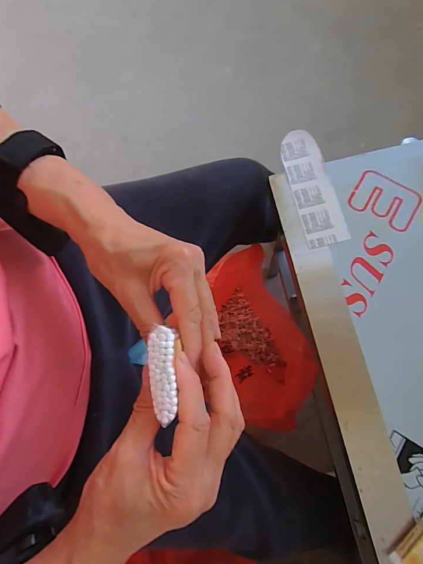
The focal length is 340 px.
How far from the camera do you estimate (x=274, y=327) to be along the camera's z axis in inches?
26.81

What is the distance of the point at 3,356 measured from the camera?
0.249 meters

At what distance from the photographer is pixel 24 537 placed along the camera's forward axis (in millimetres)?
233

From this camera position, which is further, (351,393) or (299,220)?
(299,220)

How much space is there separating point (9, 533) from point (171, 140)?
3.341 feet

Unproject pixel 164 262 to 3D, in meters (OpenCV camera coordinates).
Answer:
(-0.031, -0.013, 0.233)

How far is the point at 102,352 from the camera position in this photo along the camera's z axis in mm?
361

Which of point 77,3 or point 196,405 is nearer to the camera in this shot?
point 196,405

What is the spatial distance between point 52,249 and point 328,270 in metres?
0.341

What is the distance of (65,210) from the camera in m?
0.248

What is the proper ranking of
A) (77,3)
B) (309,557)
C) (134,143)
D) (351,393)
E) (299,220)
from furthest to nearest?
1. (77,3)
2. (134,143)
3. (309,557)
4. (299,220)
5. (351,393)

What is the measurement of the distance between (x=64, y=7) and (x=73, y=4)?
0.035m

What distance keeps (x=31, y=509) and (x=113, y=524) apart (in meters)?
0.089

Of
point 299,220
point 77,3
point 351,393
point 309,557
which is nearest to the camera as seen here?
point 351,393

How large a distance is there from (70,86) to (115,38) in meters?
0.216

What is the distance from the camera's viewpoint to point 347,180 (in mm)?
491

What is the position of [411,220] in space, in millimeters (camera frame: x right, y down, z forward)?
(287, -87, 467)

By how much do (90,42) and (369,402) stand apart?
1.379 metres

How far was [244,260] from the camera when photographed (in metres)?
0.723

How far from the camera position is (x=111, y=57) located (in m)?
1.140

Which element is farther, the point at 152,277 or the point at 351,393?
the point at 351,393

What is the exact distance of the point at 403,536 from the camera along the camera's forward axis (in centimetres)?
37.9

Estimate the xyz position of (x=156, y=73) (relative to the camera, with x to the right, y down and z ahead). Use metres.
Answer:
(-0.173, -0.667, 1.107)
